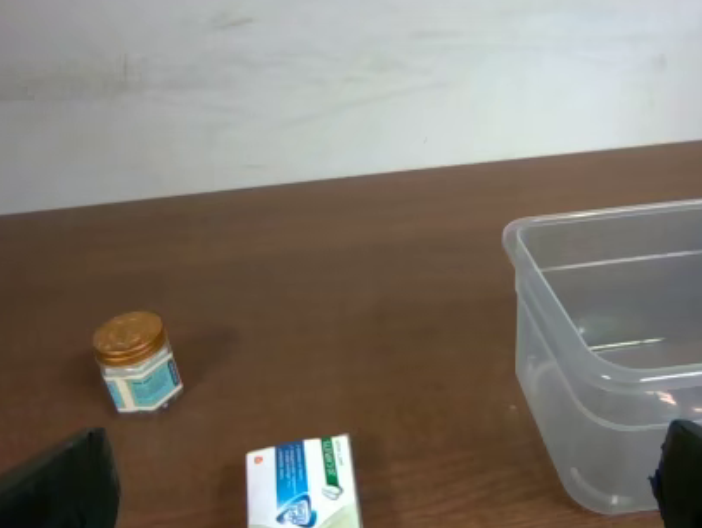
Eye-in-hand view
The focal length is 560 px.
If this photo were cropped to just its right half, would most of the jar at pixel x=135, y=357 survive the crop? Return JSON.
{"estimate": "no"}
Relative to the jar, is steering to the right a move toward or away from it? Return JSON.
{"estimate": "away from"}
